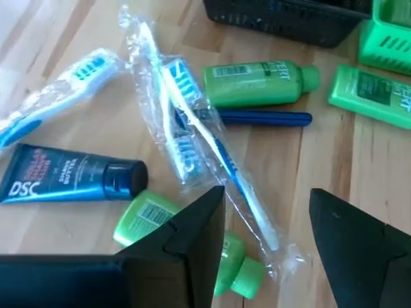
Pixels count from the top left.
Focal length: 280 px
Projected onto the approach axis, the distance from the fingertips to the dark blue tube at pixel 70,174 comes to 7.5cm.
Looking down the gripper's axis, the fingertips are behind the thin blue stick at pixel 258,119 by 12.7cm.
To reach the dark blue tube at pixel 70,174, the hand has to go left.
